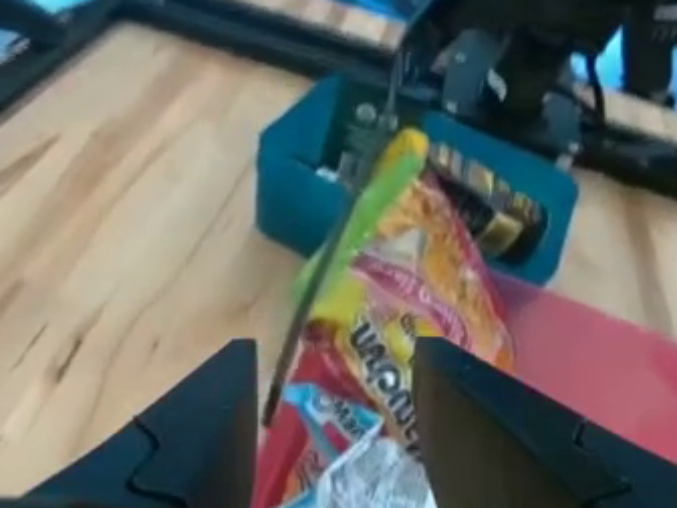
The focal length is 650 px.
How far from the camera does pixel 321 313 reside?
0.254 metres

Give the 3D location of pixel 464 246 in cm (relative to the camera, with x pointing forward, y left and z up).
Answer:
(33.3, -6.2, 0.4)

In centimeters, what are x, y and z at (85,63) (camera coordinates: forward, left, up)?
(51.8, 20.7, 15.6)

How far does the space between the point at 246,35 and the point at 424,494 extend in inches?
18.39

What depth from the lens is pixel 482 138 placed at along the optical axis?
44.5cm

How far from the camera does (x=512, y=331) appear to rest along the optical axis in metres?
0.366

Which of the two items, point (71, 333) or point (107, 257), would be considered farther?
point (107, 257)

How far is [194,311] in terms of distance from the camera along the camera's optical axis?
0.363 meters

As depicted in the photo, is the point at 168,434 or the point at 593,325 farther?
the point at 593,325

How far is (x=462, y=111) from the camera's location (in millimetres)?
566

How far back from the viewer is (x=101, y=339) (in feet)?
1.091

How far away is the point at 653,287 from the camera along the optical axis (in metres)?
0.491

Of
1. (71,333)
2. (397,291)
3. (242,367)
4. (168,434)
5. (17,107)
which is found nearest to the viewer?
(168,434)

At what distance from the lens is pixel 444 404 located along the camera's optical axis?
9.3cm

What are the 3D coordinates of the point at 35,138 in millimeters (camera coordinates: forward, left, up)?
(434, 210, 80)

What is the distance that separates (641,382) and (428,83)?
13.82 inches

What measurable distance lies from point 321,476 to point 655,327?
1.069 ft

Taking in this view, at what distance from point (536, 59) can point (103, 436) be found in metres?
0.441

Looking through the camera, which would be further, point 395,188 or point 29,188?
point 29,188

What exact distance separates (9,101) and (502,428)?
471 millimetres

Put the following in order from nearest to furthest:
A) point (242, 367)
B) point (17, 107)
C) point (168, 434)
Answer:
point (168, 434), point (242, 367), point (17, 107)

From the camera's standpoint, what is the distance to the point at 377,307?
0.878ft

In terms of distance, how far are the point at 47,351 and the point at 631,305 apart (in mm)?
381
